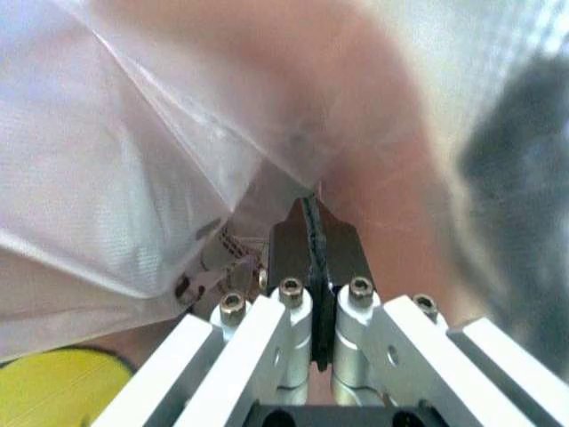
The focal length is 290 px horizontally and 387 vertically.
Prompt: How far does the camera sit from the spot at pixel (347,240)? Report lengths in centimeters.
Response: 11.4 cm

